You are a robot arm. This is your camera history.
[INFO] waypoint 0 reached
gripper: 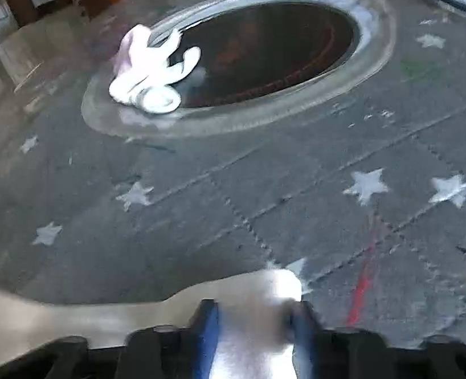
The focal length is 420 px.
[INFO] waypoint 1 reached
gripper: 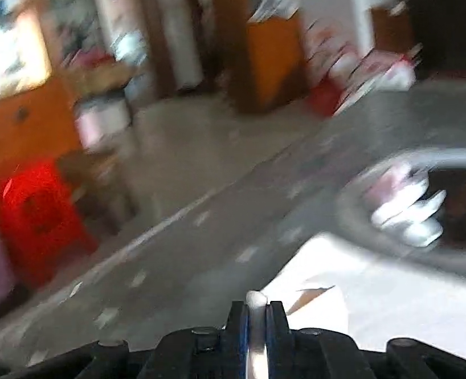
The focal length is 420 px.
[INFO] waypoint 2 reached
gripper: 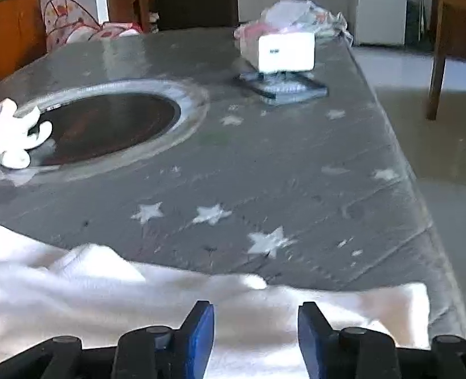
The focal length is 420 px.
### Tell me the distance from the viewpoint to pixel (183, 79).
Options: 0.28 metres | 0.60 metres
0.60 metres

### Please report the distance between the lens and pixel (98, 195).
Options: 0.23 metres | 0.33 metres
0.33 metres

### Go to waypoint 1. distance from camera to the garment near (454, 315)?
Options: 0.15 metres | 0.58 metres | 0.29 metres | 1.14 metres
0.29 metres

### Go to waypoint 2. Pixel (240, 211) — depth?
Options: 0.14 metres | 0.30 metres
0.30 metres

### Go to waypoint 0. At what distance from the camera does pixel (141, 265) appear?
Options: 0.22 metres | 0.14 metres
0.22 metres

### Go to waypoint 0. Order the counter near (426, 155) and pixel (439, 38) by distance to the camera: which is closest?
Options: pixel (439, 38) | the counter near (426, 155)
the counter near (426, 155)

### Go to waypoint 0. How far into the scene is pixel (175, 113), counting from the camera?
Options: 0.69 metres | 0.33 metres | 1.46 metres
0.33 metres

